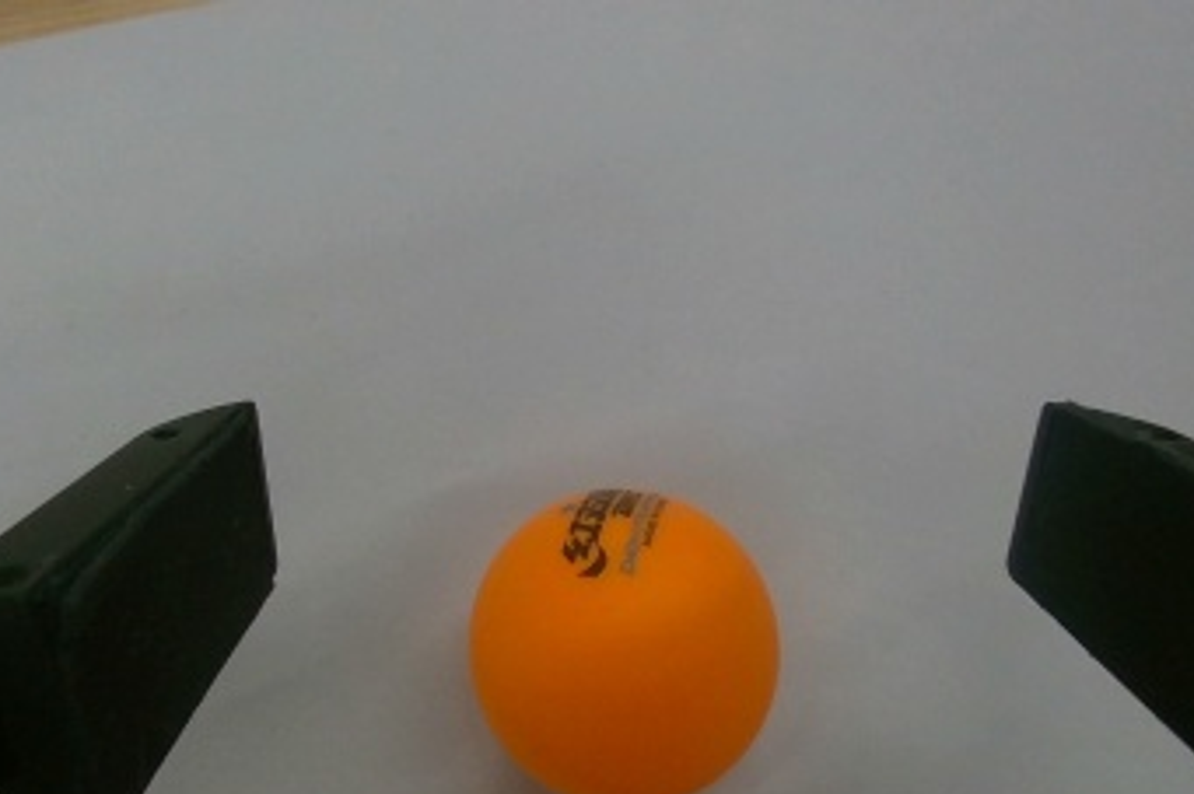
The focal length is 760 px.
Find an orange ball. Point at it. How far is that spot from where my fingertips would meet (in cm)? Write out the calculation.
Where the fingertips would meet: at (628, 433), depth ≈ 11.2 cm
Orange ball: at (625, 645), depth ≈ 8.5 cm
Ahead = object depth - fingertip depth = 8.5 - 11.2 = -2.7 cm
Right of the fingertips ≈ -0.3 cm
Down from the fingertips ≈ 2.3 cm
Straight-line distance = √(ahead² + right² + down²) = √((-2.7)² + (-0.3)² + 2.3²) = 3.6 cm
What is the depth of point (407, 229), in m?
0.16
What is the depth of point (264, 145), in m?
0.17
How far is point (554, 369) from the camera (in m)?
0.14
